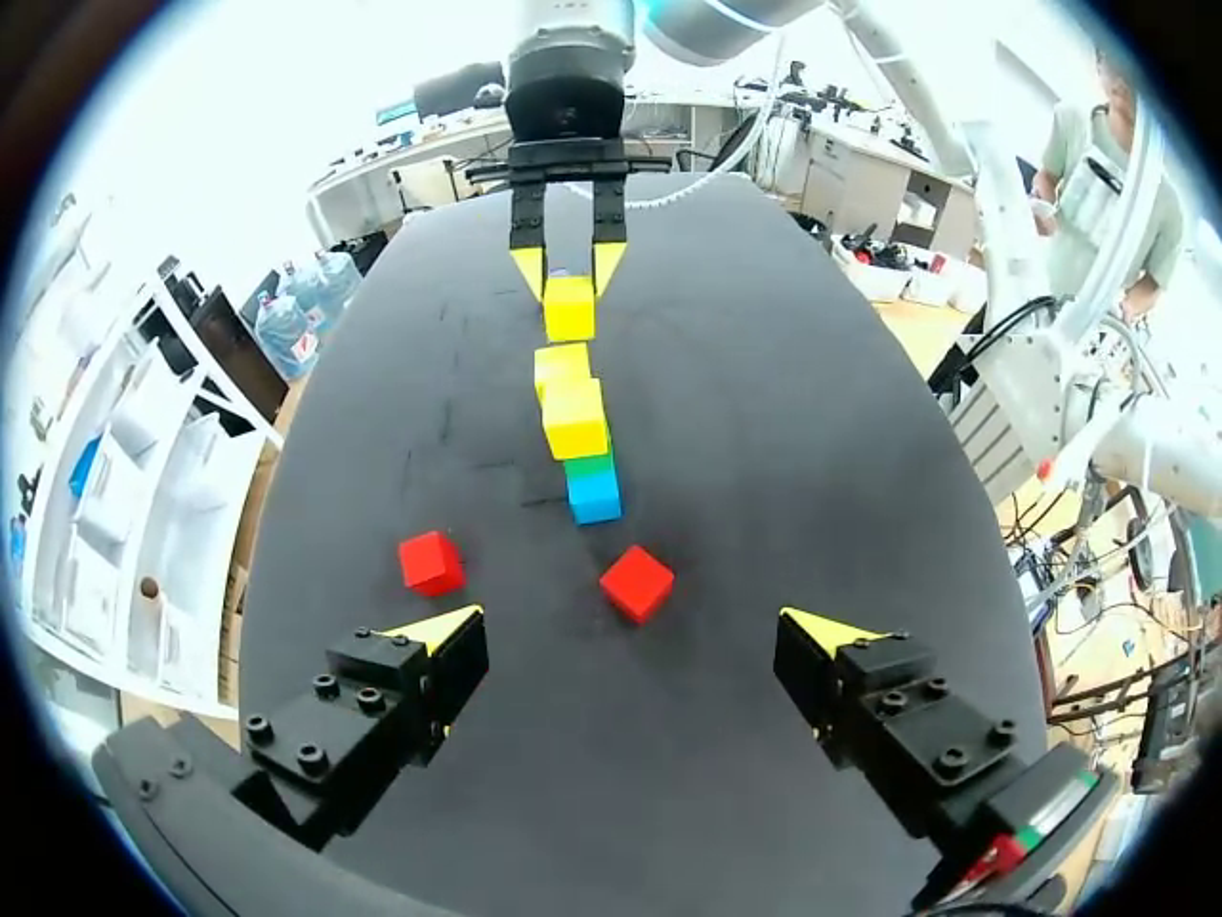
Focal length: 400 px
Hey, how wide's the red cube located at x=638, y=581? Tell me briefly.
To fit around the red cube located at x=638, y=581, the fingers should spread 0.033 m.
Can you estimate how wide the blue cube located at x=592, y=491 actually is? Tell me briefly.
The blue cube located at x=592, y=491 is roughly 0.031 m across.
How far back from the lens is the red cube located at x=638, y=581? Tell me briefly.
The red cube located at x=638, y=581 appears at a camera distance of 0.214 m.
Where along the depth axis is the yellow cube located at x=566, y=295, counting from the camera? Tell me briefly.
The estimated depth of the yellow cube located at x=566, y=295 from the camera is 0.229 m.
What's the camera's distance to the blue cube located at x=592, y=491? Tell me briefly.
The blue cube located at x=592, y=491 appears at a camera distance of 0.241 m.
